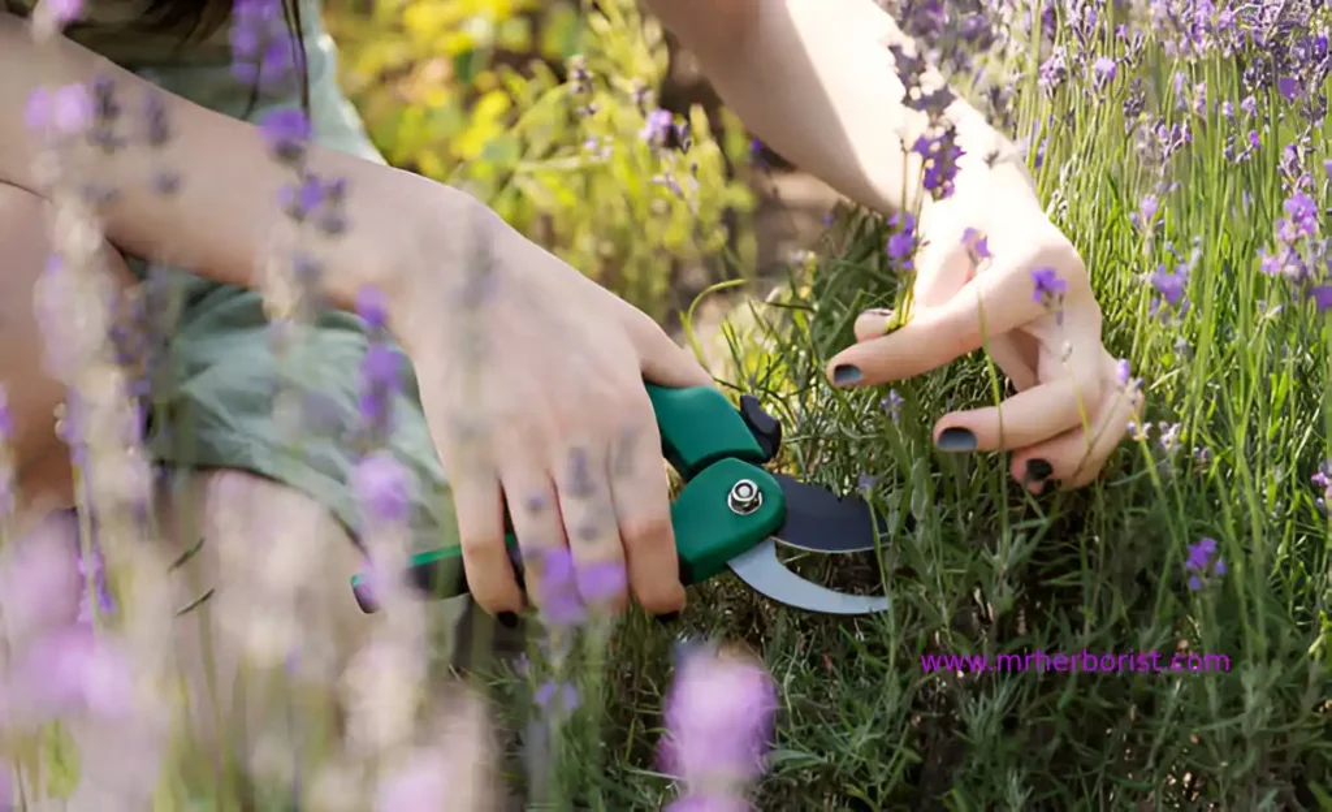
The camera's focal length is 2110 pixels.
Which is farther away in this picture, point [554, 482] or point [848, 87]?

point [848, 87]

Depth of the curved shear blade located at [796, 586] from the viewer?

786mm

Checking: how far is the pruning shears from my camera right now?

769mm

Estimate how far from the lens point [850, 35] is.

959mm

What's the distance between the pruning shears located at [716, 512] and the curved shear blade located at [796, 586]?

45mm

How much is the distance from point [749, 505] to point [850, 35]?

284mm

